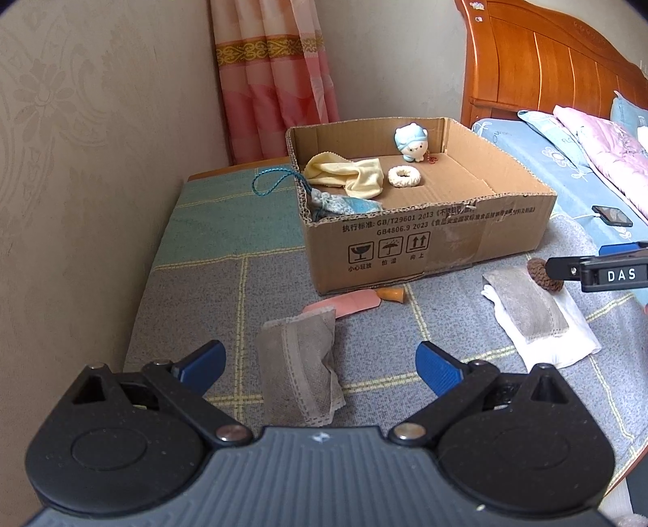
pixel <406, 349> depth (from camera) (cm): 21.9
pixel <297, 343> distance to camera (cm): 20.5
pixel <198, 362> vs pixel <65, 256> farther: pixel <65, 256>
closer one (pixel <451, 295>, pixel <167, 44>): pixel <451, 295>
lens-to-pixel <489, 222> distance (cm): 23.1
